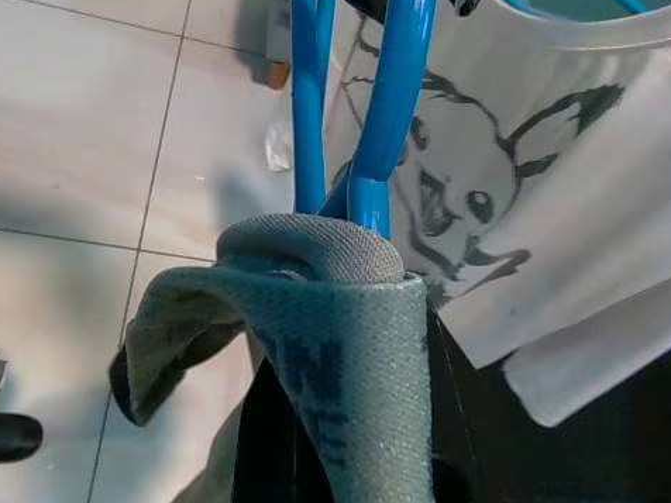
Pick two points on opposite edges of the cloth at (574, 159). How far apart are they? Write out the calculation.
Actual span: about 27.8 cm
Edge pixels: (572, 23), (579, 407)
Span in the image = sqrt((579 - 572)^2 + (407 - 23)^2) = 384 px
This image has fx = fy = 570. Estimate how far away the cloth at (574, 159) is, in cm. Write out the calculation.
Distance from the camera = focal length * actual span / span in the image = 570 * 27.8 / 384 = 41.3 cm
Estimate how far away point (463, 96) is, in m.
0.46
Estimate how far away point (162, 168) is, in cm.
115.3
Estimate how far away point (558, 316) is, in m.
0.42
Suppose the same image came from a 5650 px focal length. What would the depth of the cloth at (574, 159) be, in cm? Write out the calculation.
Distance from the camera = focal length * actual span / span in the image = 5650 * 27.8 / 384 = 409.0 cm
